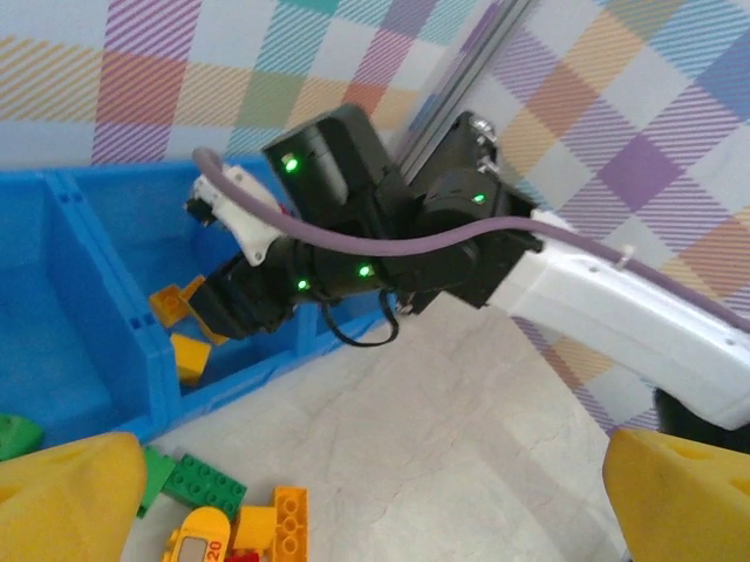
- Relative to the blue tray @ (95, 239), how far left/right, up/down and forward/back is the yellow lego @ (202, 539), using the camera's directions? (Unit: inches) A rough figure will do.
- 4 inches to the right, 9 inches down, 1 inch back
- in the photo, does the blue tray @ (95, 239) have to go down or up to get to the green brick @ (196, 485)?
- down
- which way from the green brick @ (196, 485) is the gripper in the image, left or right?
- right
